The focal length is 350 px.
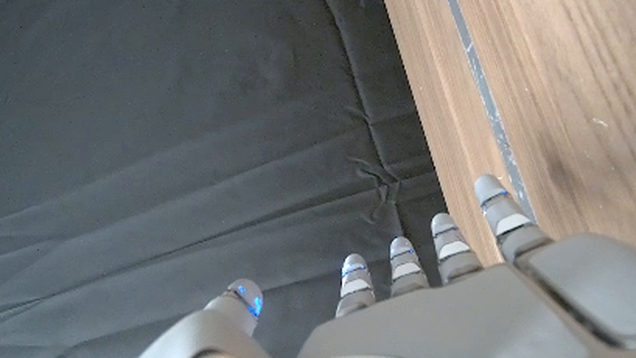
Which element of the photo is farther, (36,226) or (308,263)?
(36,226)

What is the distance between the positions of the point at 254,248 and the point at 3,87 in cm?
61.7

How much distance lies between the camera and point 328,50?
63.0 cm

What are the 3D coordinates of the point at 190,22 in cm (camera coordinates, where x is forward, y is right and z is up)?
(70.8, -23.7, 26.9)

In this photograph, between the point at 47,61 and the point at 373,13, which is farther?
the point at 47,61

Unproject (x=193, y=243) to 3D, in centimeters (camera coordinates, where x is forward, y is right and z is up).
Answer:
(57.9, -19.9, -9.8)

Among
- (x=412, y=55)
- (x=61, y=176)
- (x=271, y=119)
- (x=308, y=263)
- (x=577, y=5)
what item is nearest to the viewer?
(x=577, y=5)

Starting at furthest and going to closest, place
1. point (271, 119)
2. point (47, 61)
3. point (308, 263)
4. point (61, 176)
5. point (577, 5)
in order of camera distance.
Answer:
point (47, 61) > point (61, 176) > point (271, 119) > point (308, 263) > point (577, 5)

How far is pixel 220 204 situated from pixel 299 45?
0.293 meters

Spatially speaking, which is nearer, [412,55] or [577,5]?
[577,5]

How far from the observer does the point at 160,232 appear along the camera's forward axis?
597mm

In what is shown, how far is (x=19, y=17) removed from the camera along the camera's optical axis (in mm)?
819

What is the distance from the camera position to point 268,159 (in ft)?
1.950

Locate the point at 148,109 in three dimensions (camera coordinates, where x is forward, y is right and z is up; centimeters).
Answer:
(67.2, -30.3, 11.2)

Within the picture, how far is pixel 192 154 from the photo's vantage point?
62.6 cm

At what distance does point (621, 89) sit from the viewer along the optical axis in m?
0.126

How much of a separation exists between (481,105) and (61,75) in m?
0.793

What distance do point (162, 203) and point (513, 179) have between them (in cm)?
55.0

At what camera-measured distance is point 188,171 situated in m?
0.618

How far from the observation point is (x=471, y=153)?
1.048ft

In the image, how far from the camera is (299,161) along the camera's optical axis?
58.4 cm

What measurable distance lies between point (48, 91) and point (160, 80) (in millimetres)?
235

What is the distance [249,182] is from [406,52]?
310mm
